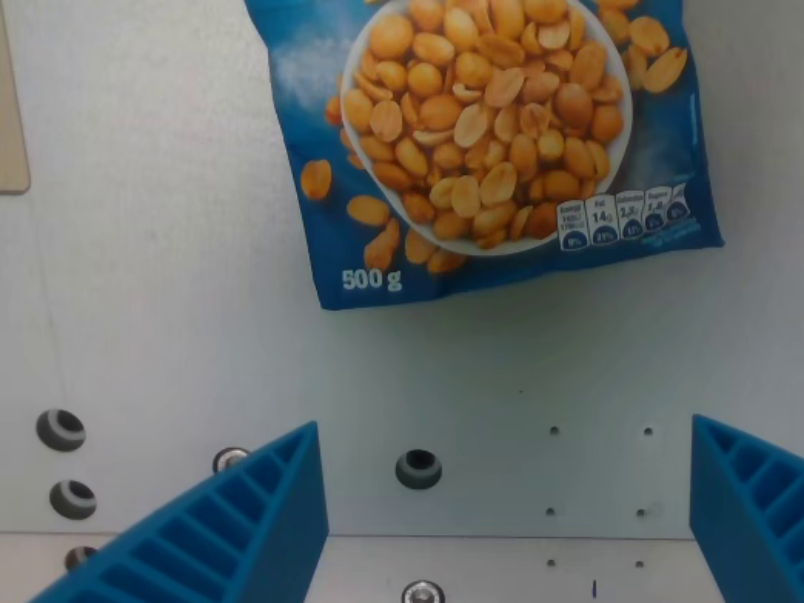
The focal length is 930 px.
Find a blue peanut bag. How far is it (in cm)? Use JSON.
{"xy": [484, 128], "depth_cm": 29.0}
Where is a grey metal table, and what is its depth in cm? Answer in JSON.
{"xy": [801, 328], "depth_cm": 34.4}
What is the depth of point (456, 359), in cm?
34.8
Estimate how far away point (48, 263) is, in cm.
33.0
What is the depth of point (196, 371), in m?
0.348
